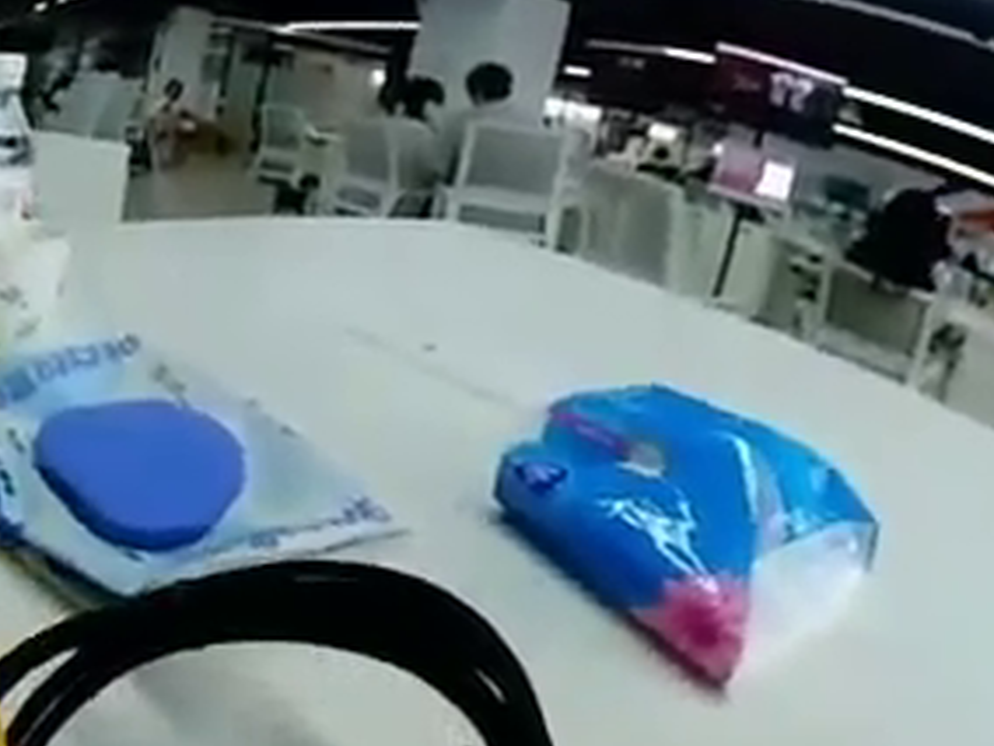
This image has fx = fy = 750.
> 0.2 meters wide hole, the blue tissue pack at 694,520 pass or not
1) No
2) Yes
2
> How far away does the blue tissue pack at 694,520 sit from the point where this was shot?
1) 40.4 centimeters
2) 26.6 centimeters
2
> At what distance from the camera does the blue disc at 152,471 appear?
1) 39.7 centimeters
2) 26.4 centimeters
2
